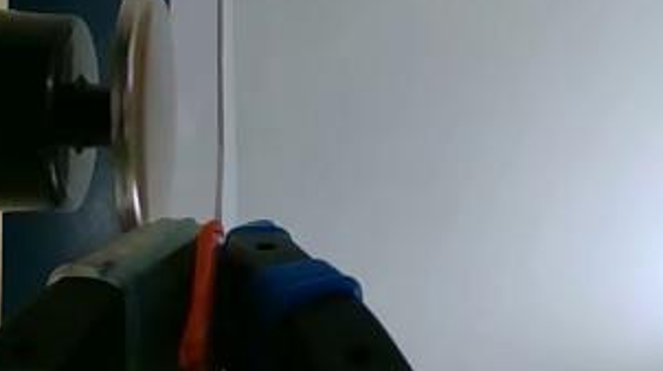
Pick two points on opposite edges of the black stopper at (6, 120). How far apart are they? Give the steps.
Actual size ≈ 3.4 cm
Edges: (6, 12), (6, 209)
Size in the image = 209 − 12 = 197 px
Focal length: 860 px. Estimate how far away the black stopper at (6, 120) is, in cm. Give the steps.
Distance from the camera = focal length × actual size ÷ size in the image = 860 × 3.4 ÷ 197 = 14.8 cm
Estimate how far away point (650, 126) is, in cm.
135.3
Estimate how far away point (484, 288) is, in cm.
184.4
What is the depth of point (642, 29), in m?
1.185
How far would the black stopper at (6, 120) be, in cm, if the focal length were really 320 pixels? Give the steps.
Distance from the camera = focal length × actual size ÷ size in the image = 320 × 3.4 ÷ 197 = 5.5 cm
